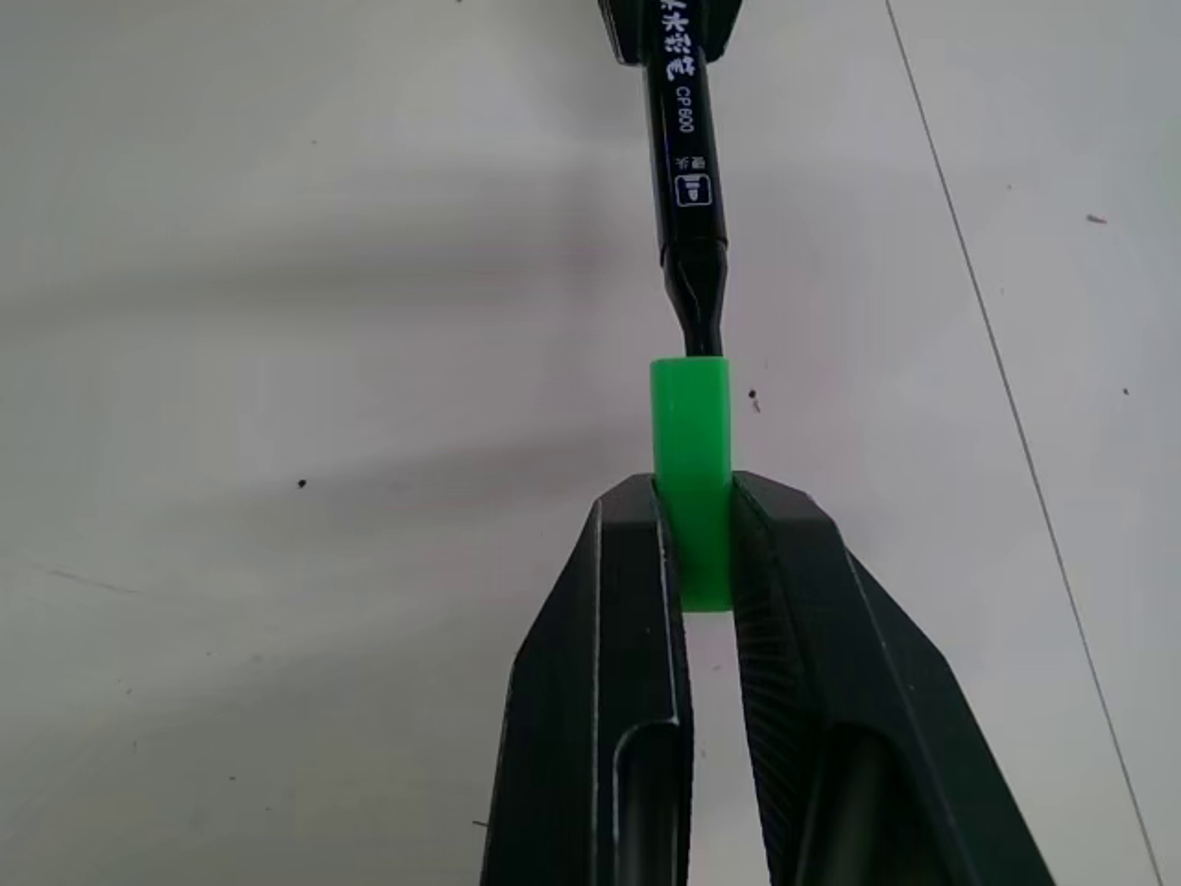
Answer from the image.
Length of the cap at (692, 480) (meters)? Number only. 0.033
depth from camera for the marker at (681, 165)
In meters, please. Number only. 0.121
